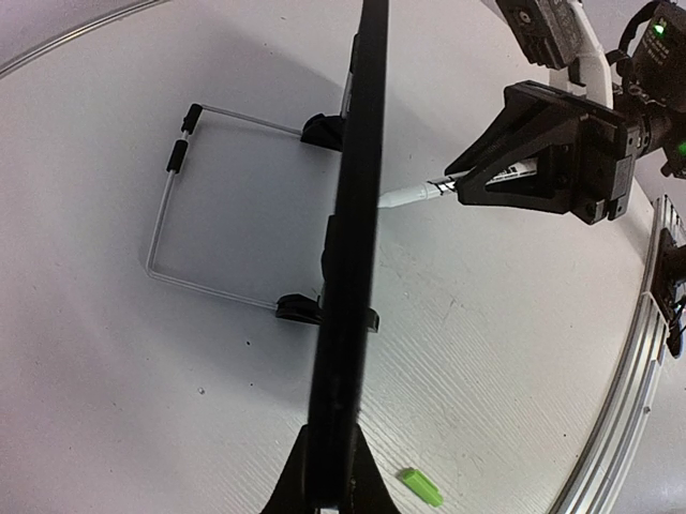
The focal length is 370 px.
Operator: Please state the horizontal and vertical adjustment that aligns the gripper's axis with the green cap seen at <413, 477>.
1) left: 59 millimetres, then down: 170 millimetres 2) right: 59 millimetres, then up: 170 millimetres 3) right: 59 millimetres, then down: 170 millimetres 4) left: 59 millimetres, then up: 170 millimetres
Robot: 3
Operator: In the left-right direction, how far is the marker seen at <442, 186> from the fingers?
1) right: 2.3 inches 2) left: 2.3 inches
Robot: 1
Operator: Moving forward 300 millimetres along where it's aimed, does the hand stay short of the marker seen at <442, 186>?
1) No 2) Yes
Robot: 1
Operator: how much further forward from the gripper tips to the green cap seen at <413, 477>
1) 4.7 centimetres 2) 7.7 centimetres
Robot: 2
